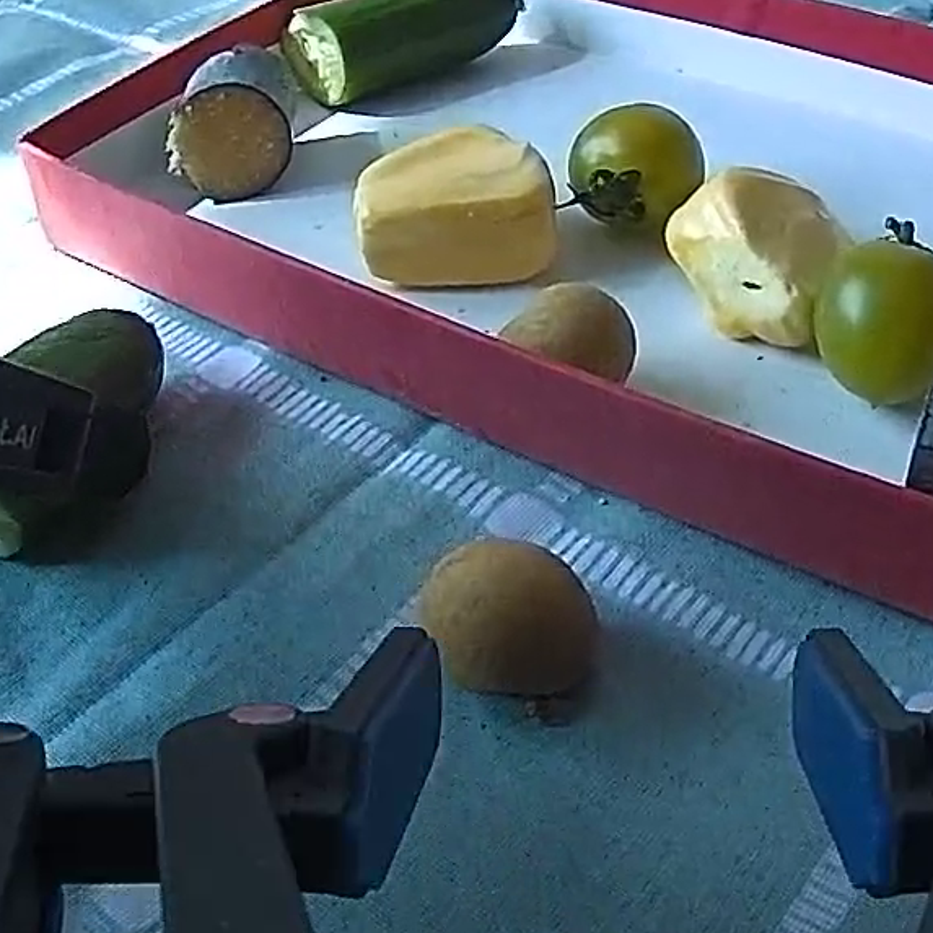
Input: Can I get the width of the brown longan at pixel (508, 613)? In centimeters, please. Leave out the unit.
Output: 3.3
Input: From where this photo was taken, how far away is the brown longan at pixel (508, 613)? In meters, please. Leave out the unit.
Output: 0.200
